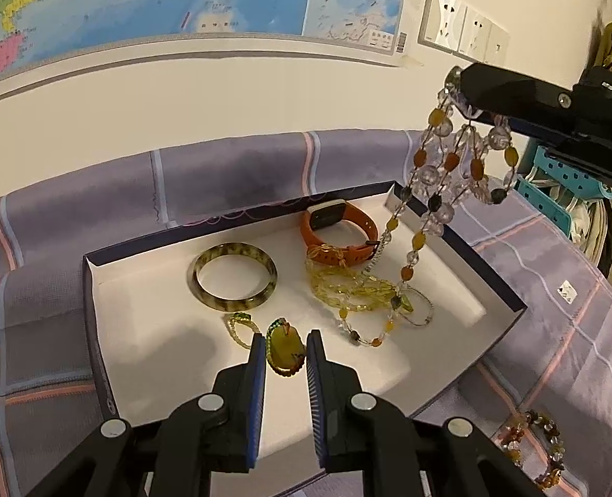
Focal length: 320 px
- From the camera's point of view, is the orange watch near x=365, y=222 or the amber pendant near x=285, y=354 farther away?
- I'd go with the orange watch.
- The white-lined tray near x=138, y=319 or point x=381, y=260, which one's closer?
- That would be the white-lined tray near x=138, y=319.
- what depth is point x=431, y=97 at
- Around 42 centimetres.
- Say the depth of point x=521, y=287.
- About 28 centimetres.
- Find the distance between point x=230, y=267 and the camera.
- Estimated at 23 centimetres.
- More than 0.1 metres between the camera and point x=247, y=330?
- yes
